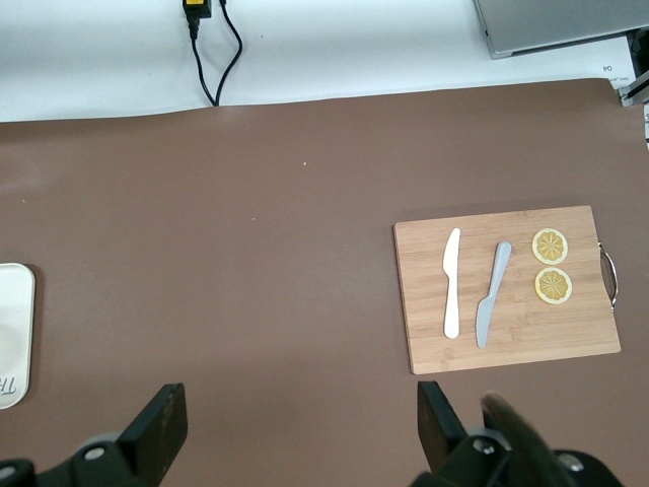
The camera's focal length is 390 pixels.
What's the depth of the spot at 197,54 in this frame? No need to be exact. The camera is 70 cm from the spot at 197,54.
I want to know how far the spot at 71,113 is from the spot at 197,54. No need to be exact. That's roughly 24 cm.
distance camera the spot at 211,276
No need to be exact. 63 cm, roughly.
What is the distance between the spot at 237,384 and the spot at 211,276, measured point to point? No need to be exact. About 17 cm apart.
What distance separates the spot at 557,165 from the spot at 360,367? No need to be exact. Around 48 cm.
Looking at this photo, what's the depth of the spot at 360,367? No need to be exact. Depth: 61 cm.
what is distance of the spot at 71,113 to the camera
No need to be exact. It's about 68 cm away.
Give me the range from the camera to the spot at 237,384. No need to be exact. Looks like 60 cm.
